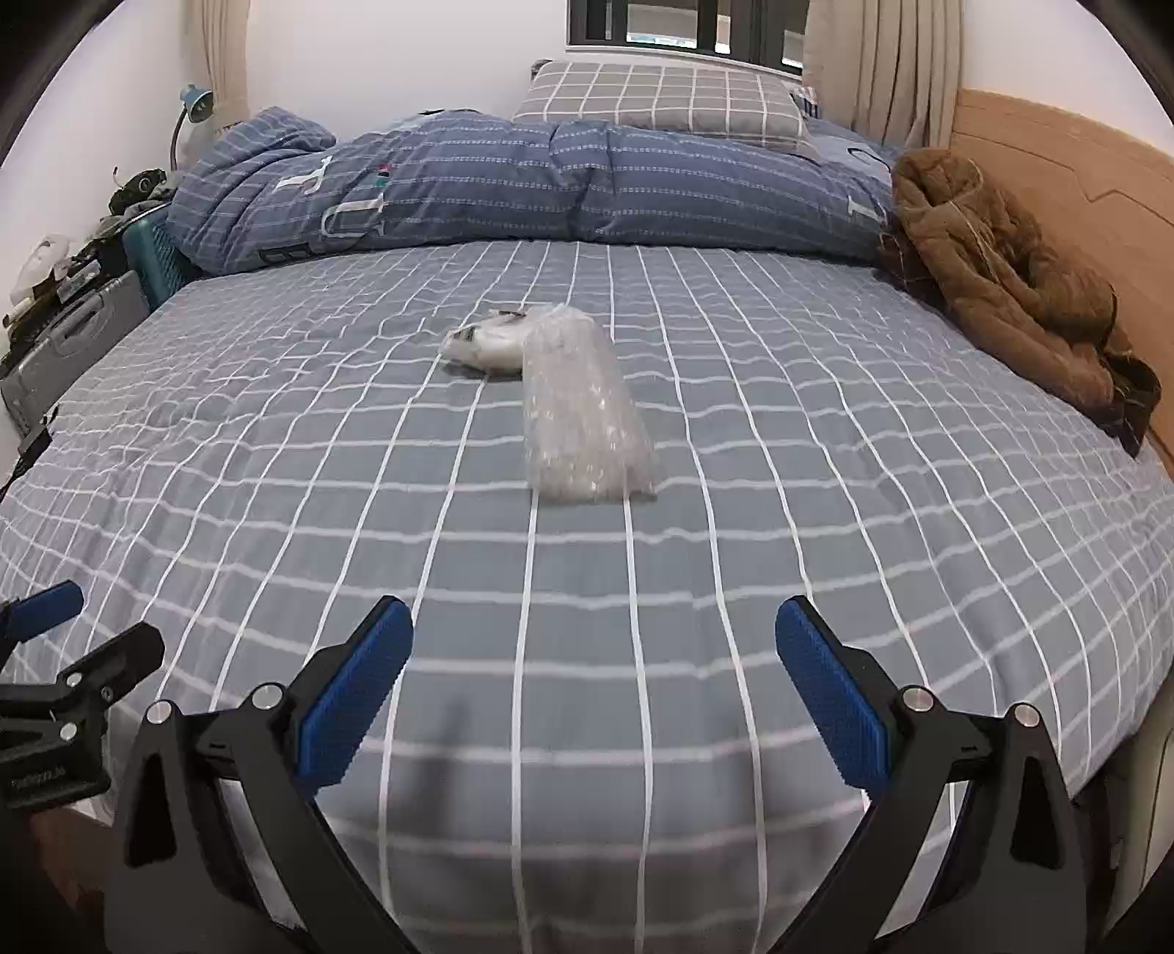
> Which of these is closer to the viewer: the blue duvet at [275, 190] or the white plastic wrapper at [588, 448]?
The white plastic wrapper
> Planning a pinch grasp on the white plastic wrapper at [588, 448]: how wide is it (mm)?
Approx. 63 millimeters
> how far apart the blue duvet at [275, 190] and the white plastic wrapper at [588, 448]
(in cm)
Approx. 96.0 centimeters
